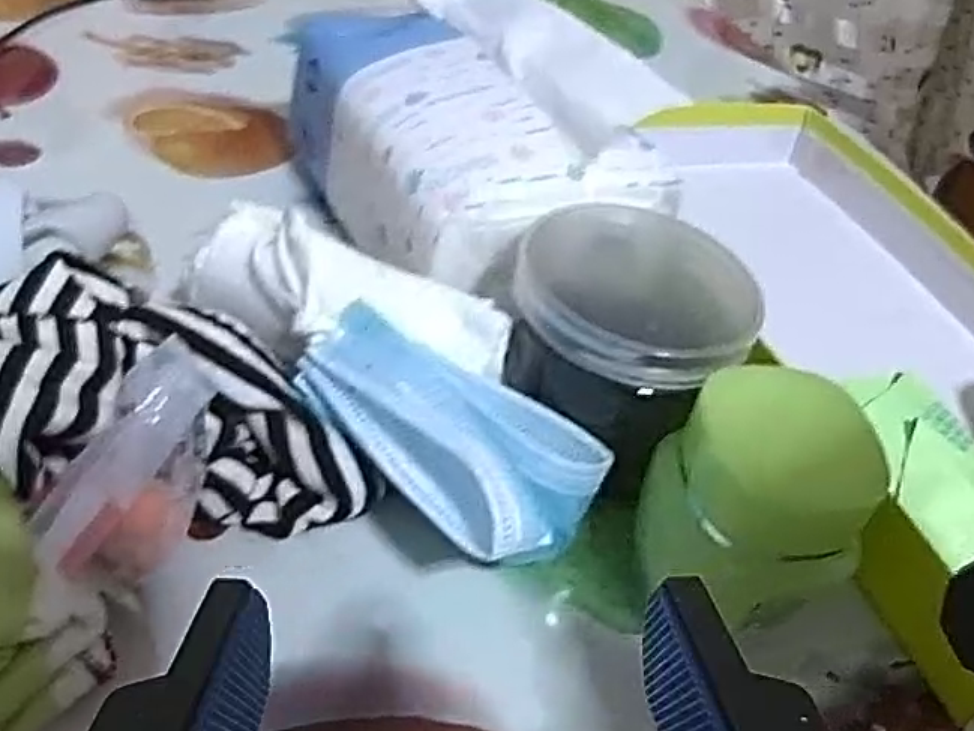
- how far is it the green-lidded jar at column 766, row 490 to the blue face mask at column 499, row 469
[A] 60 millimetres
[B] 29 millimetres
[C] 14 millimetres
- [A]
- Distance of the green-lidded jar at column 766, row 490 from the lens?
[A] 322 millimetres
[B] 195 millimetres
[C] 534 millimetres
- [B]
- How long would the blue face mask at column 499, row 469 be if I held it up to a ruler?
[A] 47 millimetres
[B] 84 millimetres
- [B]
